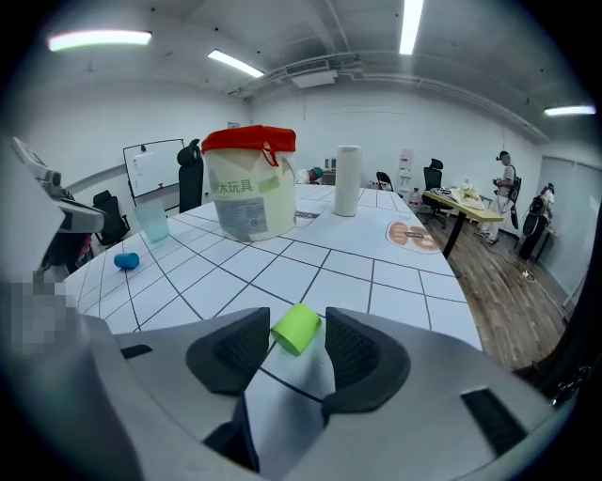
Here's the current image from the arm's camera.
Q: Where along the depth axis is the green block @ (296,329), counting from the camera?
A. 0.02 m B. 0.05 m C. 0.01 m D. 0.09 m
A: D
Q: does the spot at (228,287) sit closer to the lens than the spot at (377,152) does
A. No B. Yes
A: B
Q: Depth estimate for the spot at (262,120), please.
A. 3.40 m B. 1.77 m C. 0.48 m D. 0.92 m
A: A
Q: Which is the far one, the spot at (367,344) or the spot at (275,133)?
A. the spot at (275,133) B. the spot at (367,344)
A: A
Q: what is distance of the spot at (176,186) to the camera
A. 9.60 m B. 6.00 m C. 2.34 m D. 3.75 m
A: C
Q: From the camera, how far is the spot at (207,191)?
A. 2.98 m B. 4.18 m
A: A
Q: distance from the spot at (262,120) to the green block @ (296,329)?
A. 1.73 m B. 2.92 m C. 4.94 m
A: C
